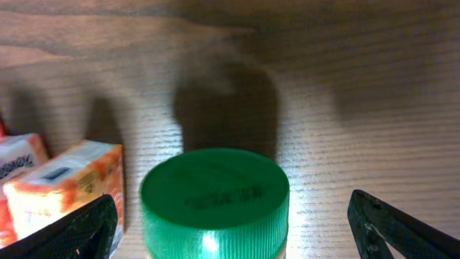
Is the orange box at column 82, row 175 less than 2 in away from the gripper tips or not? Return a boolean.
False
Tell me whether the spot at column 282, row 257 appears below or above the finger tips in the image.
Below
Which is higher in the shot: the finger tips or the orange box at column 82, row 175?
The orange box at column 82, row 175
